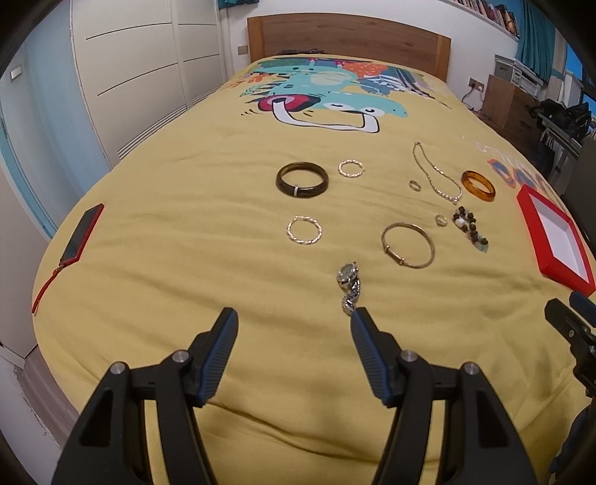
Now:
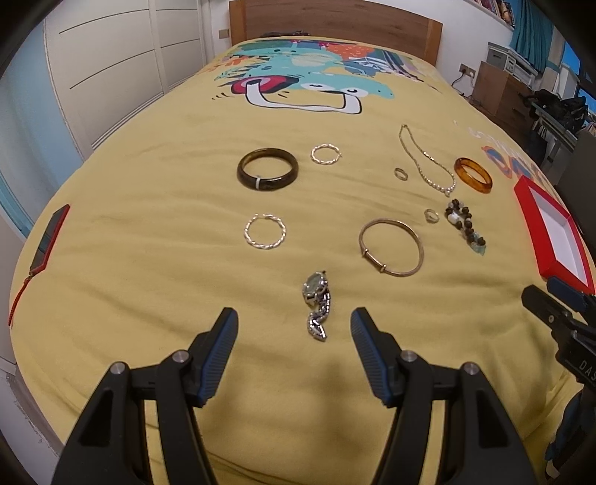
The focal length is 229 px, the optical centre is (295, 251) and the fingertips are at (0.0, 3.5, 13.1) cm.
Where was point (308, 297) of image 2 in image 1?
[342, 282]
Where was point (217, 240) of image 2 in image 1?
[263, 236]
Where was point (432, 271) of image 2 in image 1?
[442, 264]
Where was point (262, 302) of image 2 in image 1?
[304, 285]
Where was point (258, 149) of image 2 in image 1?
[293, 163]
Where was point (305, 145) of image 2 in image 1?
[332, 160]
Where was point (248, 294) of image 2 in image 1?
[292, 279]
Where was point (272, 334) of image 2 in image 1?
[314, 311]
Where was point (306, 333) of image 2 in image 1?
[341, 311]
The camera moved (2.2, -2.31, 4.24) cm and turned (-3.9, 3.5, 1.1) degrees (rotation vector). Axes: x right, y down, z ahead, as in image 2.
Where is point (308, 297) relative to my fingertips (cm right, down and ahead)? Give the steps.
Match in image 1: (342, 282)
Lens distortion: small
With the camera's turn undone = (342, 282) rotated by (3.9, -3.5, -1.1) degrees = (328, 265)
Shift in y = 265 - 297 = -32 px
Pixels from centre = 265 - 251 = 14 px
Depth = (focal length * move down - pixels from centre * move ahead) / shift = (229 * (-2.31) - 14 * 4.24) / (-32) = (-528.99 - 59.36) / (-32) = -588.35 / (-32) = 18.4 cm
Right of the camera = (x - centre x) * depth / focal length = (308 - 295) * 18.4 / 229 = 1.0 cm
Down from the camera = (y - centre y) * depth / focal length = (297 - 251) * 18.4 / 229 = 3.7 cm
Offset = (right, down, depth) - fingertips = (1.0, 3.7, 18.4) - (0.0, 3.5, 13.1) = (1.0, 0.2, 5.3) cm
Between the fingers? no
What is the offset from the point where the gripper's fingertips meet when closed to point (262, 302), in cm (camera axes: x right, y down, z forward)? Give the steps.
Match in image 1: (304, 285)
Lens distortion: small
With the camera's turn undone = (304, 285) rotated by (3.9, -3.5, -1.1) degrees = (290, 269)
Shift in y = 269 - 302 = -33 px
Pixels from centre = 269 - 251 = 18 px
Depth = (focal length * move down - pixels from centre * move ahead) / shift = (229 * (-2.31) - 18 * 4.24) / (-33) = (-528.99 - 76.32) / (-33) = -605.31 / (-33) = 18.3 cm
Right of the camera = (x - centre x) * depth / focal length = (262 - 295) * 18.3 / 229 = -2.6 cm
Down from the camera = (y - centre y) * depth / focal length = (302 - 251) * 18.3 / 229 = 4.1 cm
Offset = (right, down, depth) - fingertips = (-2.6, 4.1, 18.3) - (0.0, 3.5, 13.1) = (-2.6, 0.6, 5.2) cm
Between the fingers? no
